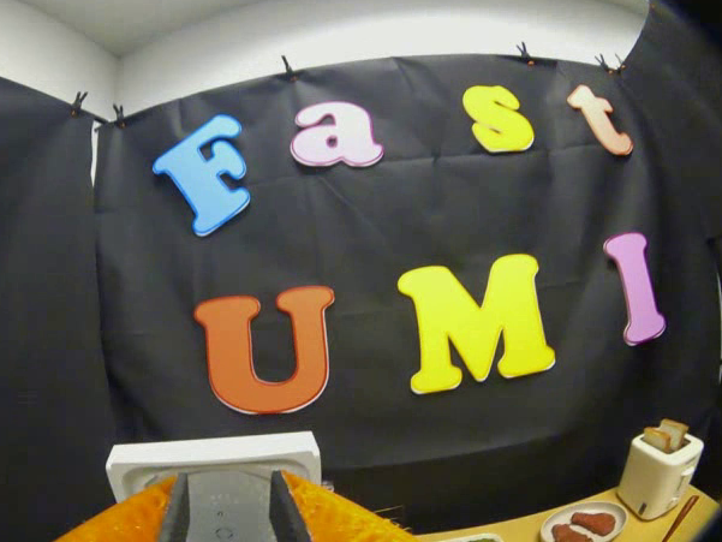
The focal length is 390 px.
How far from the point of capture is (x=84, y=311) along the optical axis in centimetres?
70.1

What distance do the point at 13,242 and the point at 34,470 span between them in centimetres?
56.8

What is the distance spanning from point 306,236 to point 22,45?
5.026 feet

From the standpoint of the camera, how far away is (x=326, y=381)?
75.4 centimetres

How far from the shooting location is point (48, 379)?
1.850 feet

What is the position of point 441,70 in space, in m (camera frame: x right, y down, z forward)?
(0.278, -0.635, 0.945)

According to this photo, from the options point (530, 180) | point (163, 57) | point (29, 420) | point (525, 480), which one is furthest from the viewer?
point (163, 57)

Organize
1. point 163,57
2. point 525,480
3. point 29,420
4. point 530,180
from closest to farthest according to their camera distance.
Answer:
1. point 29,420
2. point 525,480
3. point 530,180
4. point 163,57

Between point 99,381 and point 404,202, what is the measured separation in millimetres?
837

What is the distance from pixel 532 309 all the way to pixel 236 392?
0.674 m

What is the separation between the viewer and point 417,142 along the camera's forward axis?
897mm

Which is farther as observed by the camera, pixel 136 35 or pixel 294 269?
pixel 136 35

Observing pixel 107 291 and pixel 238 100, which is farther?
pixel 238 100

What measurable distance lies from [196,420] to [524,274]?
2.641ft

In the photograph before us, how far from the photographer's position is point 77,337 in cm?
66.5

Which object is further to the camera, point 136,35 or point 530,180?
point 136,35

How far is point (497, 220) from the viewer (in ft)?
2.723

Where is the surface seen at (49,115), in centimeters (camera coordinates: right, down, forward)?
(-75.9, -50.9, 68.8)

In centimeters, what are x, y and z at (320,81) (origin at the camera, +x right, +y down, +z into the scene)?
(-7.0, -60.0, 95.4)

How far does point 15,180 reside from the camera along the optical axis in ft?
1.888

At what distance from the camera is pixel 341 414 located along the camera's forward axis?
2.408ft

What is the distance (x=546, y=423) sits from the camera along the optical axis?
0.723 metres

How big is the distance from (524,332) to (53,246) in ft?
3.493
